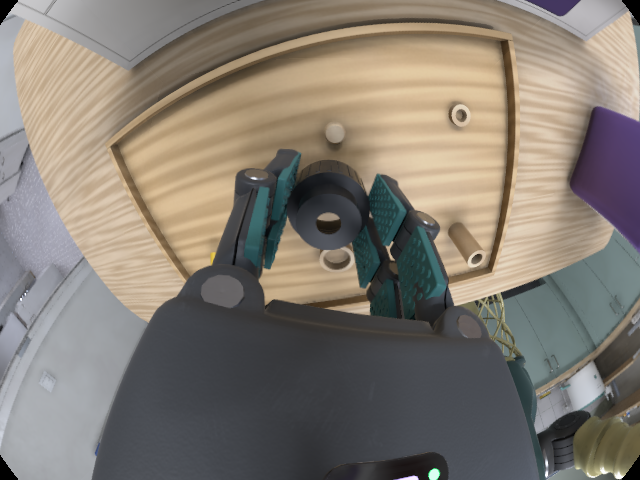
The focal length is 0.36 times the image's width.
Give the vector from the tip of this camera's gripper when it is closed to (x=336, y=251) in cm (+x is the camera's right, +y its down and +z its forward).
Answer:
(0.9, 2.5, 7.0)

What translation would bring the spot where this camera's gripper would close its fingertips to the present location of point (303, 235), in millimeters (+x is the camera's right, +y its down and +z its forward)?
(-14, 13, -4)

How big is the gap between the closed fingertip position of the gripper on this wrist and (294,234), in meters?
0.067

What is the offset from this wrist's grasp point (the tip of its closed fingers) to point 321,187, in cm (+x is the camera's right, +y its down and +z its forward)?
(-0.4, -1.2, -1.1)

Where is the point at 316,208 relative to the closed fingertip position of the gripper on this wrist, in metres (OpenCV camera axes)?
(-0.007, -0.001, -0.014)

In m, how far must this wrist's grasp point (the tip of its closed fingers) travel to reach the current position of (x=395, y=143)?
0.071

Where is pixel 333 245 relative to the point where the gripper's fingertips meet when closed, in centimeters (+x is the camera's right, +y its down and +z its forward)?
(0.3, 1.8, -0.1)

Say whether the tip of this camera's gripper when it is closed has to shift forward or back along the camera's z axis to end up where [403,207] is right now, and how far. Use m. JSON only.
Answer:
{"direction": "back", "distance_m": 0.031}

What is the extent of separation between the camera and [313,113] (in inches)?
5.28

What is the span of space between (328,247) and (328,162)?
4.9 centimetres

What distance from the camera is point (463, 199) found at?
16.5 cm

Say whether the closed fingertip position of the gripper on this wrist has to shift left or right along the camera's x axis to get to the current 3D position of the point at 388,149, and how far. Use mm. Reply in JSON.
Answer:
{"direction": "right", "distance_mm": 42}

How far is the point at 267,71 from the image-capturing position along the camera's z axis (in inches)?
4.61

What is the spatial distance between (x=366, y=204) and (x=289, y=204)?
1.69 inches

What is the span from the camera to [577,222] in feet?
0.565

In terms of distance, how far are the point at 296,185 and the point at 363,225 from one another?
45 mm

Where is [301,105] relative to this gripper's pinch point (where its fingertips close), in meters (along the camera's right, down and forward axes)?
(-0.017, -0.071, 0.003)

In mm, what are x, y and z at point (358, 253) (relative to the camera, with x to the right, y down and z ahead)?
(23, 8, 137)

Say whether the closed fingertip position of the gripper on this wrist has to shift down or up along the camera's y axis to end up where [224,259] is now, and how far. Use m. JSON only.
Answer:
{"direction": "down", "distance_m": 0.020}

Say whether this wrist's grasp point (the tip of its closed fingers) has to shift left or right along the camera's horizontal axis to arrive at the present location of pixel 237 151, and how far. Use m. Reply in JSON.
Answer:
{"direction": "left", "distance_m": 0.063}
